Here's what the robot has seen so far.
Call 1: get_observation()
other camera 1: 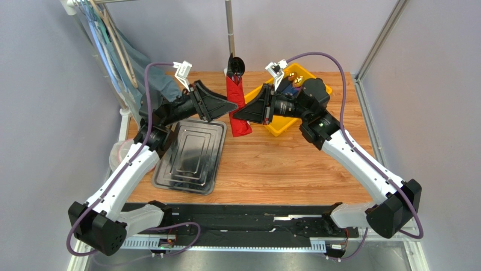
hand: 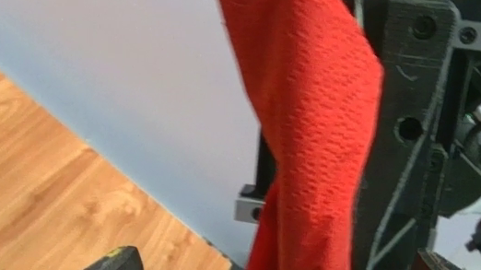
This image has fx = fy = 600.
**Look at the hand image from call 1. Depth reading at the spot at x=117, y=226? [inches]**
30.0 in

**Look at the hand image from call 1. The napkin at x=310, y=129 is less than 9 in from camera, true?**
yes

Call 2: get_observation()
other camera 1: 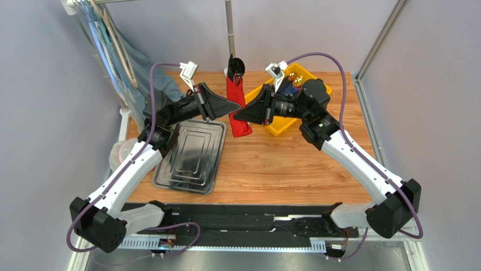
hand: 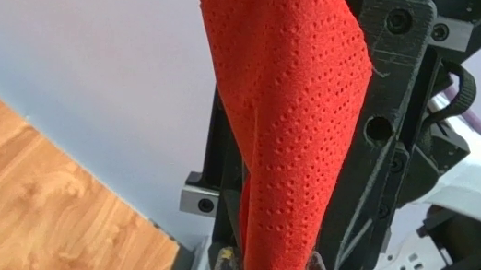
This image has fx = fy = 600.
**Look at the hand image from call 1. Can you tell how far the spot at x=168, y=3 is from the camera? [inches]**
31.7 in

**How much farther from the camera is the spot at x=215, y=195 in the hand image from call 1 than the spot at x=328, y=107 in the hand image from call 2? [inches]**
30.6 in

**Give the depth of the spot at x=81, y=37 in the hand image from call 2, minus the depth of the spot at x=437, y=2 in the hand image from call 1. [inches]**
24.3 in

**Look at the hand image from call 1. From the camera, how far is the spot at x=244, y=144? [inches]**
33.5 in

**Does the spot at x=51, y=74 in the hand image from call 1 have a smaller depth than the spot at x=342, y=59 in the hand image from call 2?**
no

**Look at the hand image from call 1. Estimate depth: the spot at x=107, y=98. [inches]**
34.2 in

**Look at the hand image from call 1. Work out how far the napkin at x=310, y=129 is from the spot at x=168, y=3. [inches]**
27.6 in

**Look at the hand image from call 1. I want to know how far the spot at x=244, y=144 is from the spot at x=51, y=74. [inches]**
11.4 in

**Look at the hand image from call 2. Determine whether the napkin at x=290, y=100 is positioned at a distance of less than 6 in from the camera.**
yes

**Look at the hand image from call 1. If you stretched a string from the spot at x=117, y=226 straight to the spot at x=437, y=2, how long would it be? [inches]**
24.9 in

